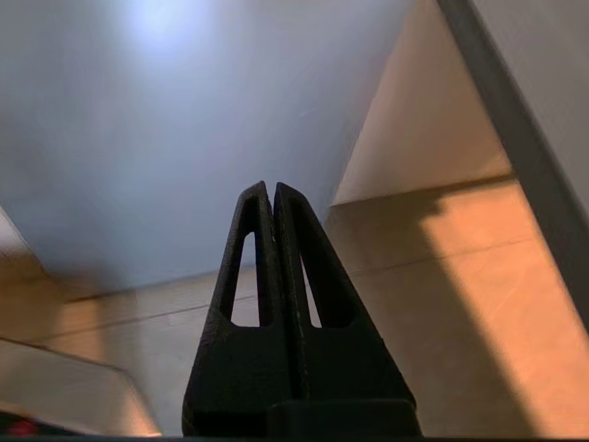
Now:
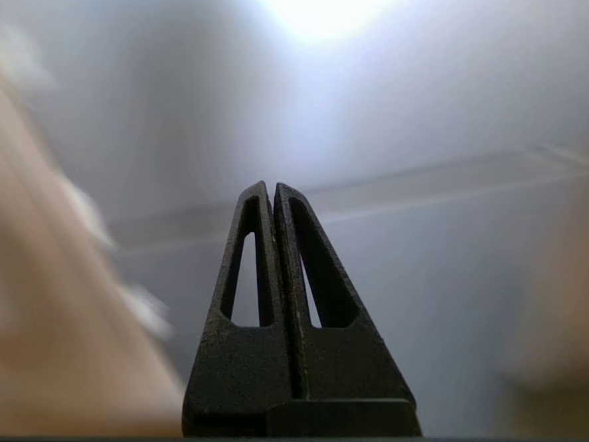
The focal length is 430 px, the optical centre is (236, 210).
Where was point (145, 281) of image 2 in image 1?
out of view
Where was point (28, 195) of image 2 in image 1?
out of view
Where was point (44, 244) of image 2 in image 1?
out of view
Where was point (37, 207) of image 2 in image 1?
out of view
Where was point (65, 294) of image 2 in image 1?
out of view
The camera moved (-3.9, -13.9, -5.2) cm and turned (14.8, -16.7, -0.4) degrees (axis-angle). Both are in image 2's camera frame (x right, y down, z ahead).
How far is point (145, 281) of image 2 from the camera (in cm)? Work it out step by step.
In image 1: out of view, so can't triangulate
Depth ≈ 60.5 cm
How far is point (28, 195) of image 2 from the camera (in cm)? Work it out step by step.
In image 1: out of view, so can't triangulate
Depth ≈ 60.8 cm
